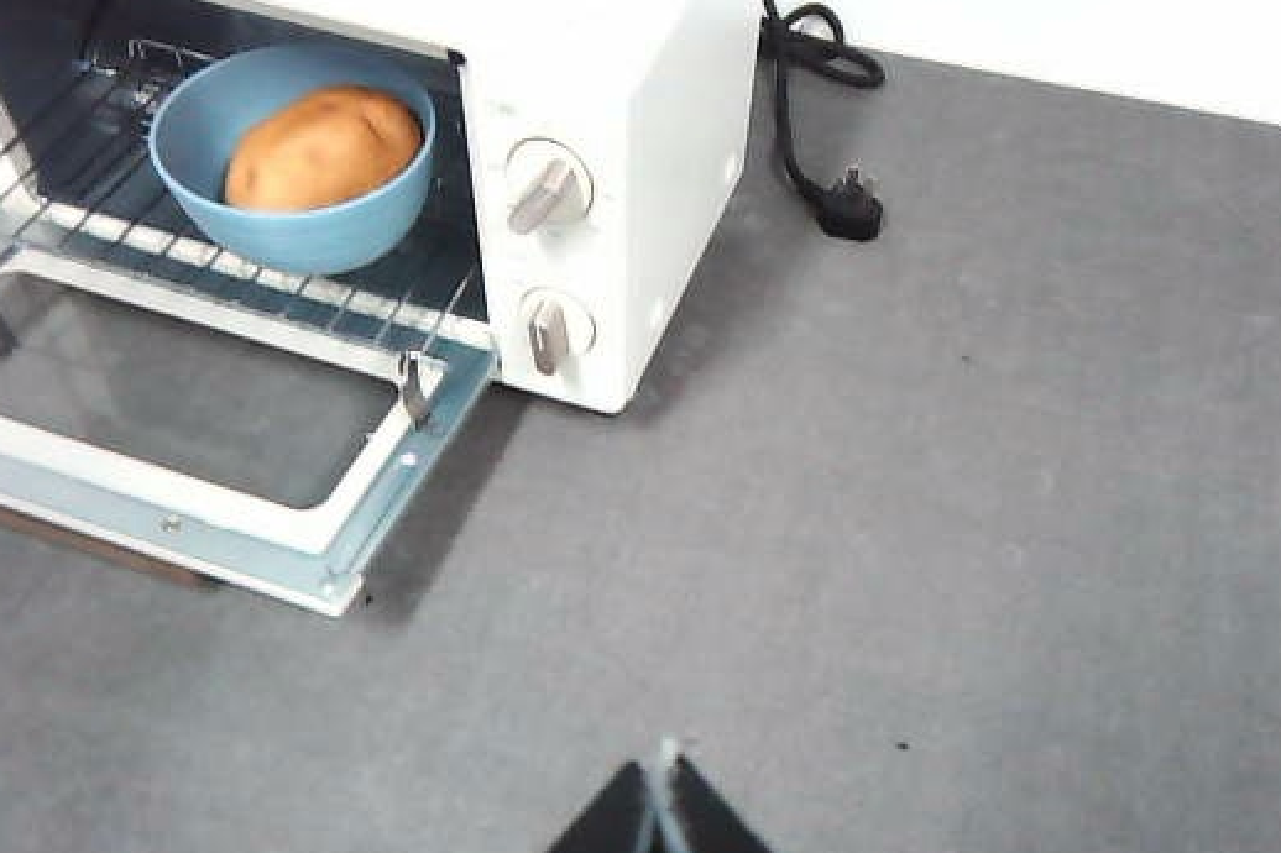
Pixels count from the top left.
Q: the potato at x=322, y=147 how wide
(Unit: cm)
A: 5.0 cm
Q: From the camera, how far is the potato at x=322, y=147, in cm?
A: 47.2 cm
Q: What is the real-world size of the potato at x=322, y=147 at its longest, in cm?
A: 8.5 cm
